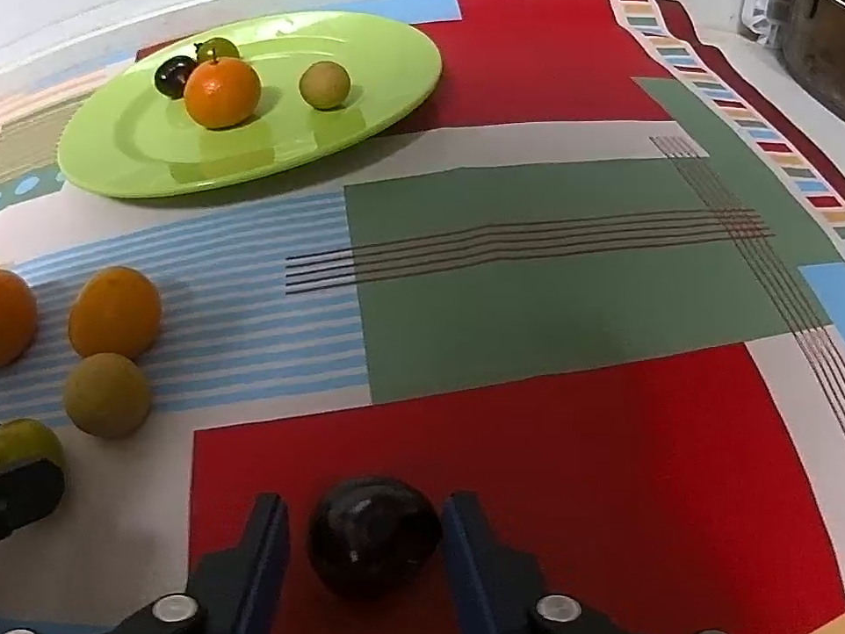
- Edge to edge, how wide is the dark round fruit at (373,531)? Answer in metres.
- 0.027 meters
- How far are the dark round fruit at (373,531) and the smaller orange at (222,91) from each other? Answer in metres.
- 0.222 meters
